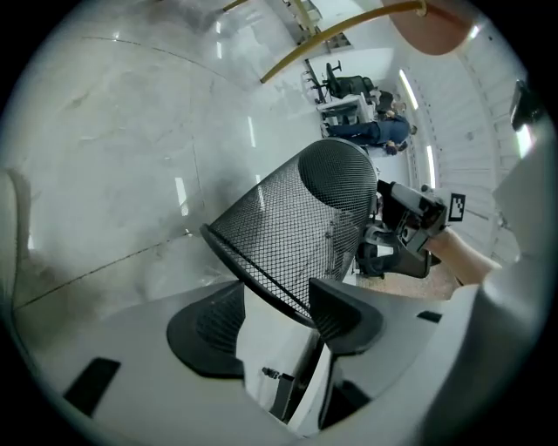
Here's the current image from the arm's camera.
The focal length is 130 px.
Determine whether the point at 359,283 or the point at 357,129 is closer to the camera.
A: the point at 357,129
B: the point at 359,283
A
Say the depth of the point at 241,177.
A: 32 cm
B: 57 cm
A
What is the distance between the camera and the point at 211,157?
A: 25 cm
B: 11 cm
A
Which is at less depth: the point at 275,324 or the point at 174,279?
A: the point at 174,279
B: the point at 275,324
A
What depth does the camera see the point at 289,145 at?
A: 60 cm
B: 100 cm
A
